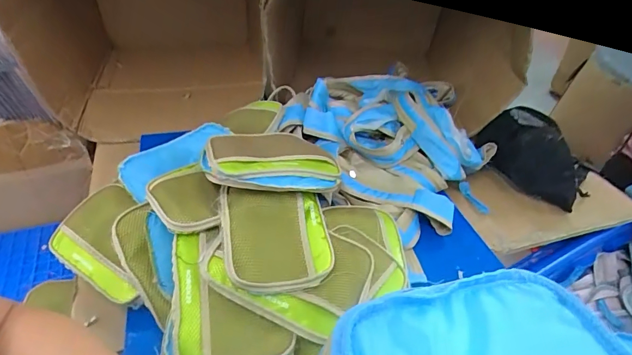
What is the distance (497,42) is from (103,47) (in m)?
1.077

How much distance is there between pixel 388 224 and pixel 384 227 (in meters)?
0.010

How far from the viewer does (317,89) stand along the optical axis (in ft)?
2.525

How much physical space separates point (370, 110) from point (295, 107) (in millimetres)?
153

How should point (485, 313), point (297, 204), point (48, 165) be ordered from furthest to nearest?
point (48, 165) > point (297, 204) > point (485, 313)

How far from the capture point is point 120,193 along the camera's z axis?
1.812ft

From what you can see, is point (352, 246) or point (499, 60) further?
point (499, 60)

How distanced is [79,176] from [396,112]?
77.5cm

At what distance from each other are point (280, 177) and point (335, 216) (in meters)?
0.115

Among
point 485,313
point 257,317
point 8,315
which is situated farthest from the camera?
point 257,317

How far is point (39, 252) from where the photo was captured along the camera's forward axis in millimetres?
939

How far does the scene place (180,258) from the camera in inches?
18.10

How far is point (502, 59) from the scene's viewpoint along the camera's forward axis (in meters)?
1.025

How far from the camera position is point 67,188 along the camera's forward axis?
93.9cm

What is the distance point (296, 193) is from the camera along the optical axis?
0.524m

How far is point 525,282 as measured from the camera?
0.897 feet

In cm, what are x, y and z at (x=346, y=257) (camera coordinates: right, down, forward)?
(4.1, 11.0, 52.3)

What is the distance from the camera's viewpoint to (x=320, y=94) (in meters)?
0.772

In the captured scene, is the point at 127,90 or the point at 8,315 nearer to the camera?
the point at 8,315

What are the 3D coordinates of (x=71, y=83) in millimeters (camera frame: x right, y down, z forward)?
(-511, -196, 796)

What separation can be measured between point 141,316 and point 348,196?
349 millimetres

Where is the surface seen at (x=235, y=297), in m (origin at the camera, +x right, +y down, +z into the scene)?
(-0.094, 0.140, 0.445)

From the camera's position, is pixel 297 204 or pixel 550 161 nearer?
pixel 297 204
